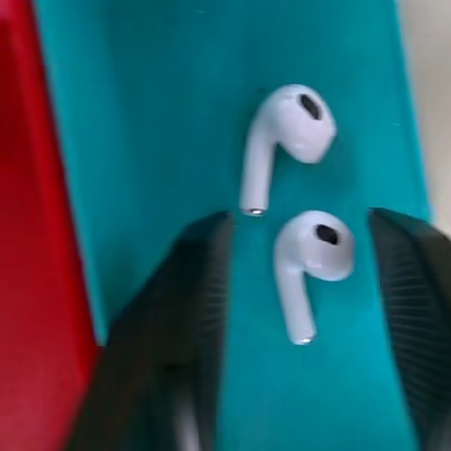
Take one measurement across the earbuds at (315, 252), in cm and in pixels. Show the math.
Physical size ≈ 2.8 cm
Edge pixels: (282, 309), (336, 216)
Apparent size = √((336 - 282)² + (309 - 216)²) = 108 px
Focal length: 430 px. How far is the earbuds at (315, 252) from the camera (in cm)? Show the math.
Depth = focal length × physical size / apparent size = 430 × 2.8 / 108 = 11.1 cm
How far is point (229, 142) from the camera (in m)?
0.114
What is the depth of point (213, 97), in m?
0.114
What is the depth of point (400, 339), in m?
0.081
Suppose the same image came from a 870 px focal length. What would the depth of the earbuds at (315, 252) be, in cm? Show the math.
Depth = focal length × physical size / apparent size = 870 × 2.8 / 108 = 22.6 cm
